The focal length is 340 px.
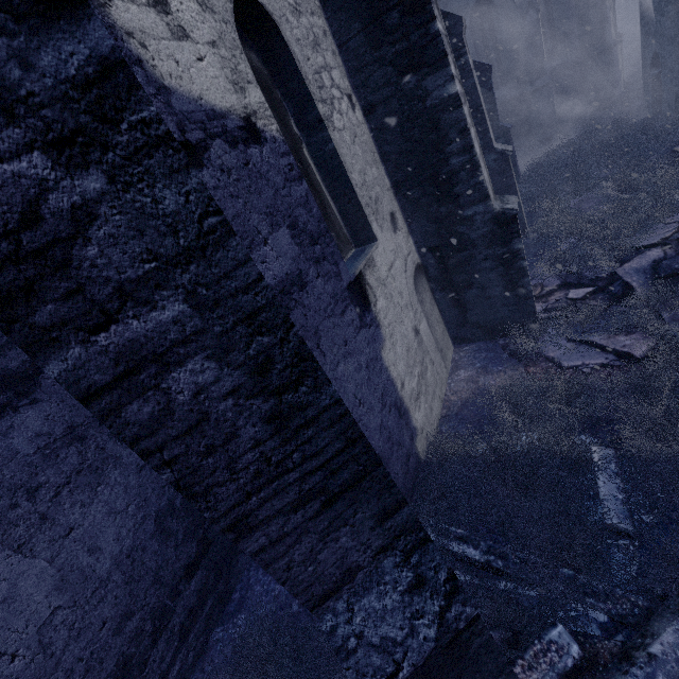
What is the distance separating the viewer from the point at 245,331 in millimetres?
1063

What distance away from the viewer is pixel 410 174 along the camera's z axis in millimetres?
5027

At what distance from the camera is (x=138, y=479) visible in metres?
3.78

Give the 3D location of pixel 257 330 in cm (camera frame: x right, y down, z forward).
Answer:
(-26, -3, 108)

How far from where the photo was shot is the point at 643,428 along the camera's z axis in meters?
3.55

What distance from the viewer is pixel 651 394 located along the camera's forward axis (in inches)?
153

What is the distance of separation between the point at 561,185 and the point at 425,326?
7.57 metres

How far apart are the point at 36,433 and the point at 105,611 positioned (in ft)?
6.19

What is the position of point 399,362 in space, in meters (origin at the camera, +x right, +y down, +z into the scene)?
(0.77, 0.29, 4.38)

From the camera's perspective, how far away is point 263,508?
1.24 m

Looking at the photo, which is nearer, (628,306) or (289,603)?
(289,603)

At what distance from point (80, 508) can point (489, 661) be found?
3664 mm

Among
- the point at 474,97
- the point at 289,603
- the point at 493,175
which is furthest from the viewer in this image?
the point at 493,175

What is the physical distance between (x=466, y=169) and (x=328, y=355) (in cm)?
353

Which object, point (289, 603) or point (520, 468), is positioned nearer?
point (520, 468)

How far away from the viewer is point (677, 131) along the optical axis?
9.32 m

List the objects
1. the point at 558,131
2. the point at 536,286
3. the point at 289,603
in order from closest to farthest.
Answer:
1. the point at 289,603
2. the point at 536,286
3. the point at 558,131

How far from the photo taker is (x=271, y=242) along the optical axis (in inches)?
107

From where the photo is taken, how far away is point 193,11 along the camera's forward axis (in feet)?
8.00

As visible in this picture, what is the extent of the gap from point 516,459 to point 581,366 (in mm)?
1823

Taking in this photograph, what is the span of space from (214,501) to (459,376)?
5305mm

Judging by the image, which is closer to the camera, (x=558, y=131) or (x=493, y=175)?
(x=493, y=175)

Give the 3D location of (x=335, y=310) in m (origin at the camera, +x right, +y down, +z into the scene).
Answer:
(-0.04, -0.29, 3.34)
